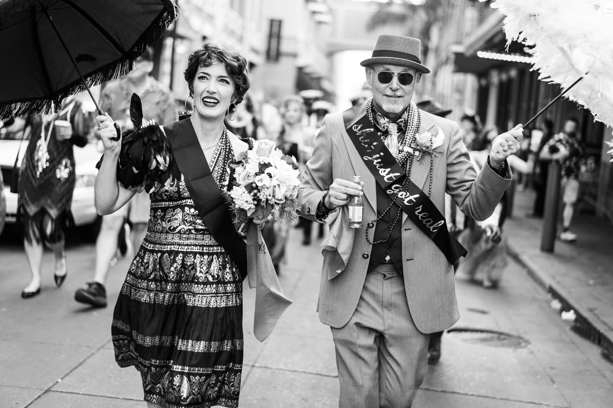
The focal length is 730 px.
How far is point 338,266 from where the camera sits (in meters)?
3.42

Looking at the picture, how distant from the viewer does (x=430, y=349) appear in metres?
5.64

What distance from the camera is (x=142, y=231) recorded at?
634 cm

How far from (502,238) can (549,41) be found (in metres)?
6.23

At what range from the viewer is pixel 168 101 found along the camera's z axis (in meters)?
6.61

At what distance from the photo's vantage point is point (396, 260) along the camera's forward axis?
11.3 ft

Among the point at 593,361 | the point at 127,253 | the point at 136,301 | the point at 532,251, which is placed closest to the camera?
the point at 136,301

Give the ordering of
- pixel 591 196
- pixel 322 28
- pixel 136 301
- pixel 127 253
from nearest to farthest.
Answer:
1. pixel 136 301
2. pixel 127 253
3. pixel 591 196
4. pixel 322 28

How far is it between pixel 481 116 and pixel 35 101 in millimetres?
29160

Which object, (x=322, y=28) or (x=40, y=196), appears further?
(x=322, y=28)

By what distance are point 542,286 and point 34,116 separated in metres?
6.21

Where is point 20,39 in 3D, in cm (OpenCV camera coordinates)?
(-147, -85, 376)

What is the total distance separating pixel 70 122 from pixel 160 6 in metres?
3.21

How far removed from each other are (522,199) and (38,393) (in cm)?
1721

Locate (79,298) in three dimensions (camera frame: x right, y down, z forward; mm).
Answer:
(-1920, 798, 6215)

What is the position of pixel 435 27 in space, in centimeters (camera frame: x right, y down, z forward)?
(821, -1127, 4688)

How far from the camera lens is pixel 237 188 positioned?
3193mm

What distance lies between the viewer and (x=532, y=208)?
17594 millimetres

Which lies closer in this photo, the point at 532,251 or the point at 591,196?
the point at 532,251

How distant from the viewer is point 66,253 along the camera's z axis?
8953 millimetres

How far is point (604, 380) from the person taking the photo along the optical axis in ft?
18.3

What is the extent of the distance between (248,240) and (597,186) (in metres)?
14.7

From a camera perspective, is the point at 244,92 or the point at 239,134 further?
the point at 239,134
